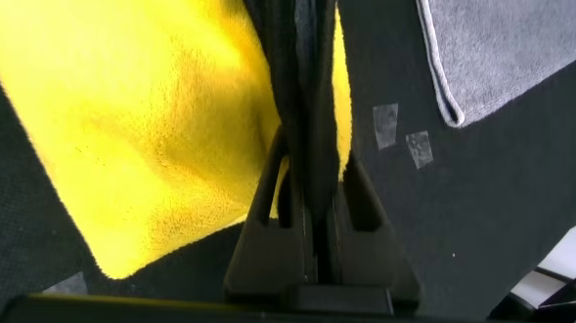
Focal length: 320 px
Need the farther of the point at [351, 14] and the yellow towel at pixel [132, 113] from the camera. Answer in a sentence.
Between the point at [351, 14] and the yellow towel at pixel [132, 113], the greater distance from the camera belongs to the point at [351, 14].
The point at [243, 168] or the point at [491, 37], which one's closer? Answer in a sentence.
Looking at the point at [491, 37] and the point at [243, 168], the camera sits closer to the point at [243, 168].
Does the point at [562, 166] or the point at [417, 210] sit farther from the camera? Answer in a sentence.
Between the point at [562, 166] and the point at [417, 210], the one lying at greater depth is the point at [562, 166].
